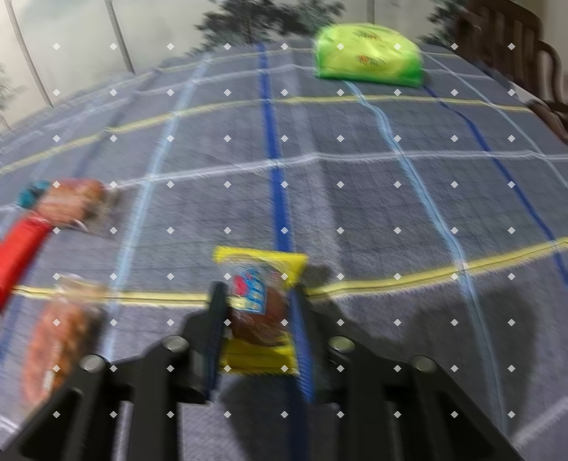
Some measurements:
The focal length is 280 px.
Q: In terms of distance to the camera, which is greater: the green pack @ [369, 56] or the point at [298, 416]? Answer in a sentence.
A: Of the green pack @ [369, 56] and the point at [298, 416], the more distant from the viewpoint is the green pack @ [369, 56].
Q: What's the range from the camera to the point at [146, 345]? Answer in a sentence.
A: In camera coordinates, the point at [146, 345] has a depth of 127 mm.
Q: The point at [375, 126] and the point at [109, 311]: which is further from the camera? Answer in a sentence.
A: Checking the point at [375, 126] against the point at [109, 311], the farther from the camera turns out to be the point at [375, 126].
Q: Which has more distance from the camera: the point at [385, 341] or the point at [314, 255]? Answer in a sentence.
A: Depth comparison of the point at [314, 255] and the point at [385, 341]: the farther is the point at [314, 255].
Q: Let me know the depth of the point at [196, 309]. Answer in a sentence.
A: Measured from the camera, the point at [196, 309] is 140 mm away.
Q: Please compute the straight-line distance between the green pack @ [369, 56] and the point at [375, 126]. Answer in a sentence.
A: The distance from the green pack @ [369, 56] to the point at [375, 126] is 118 mm.
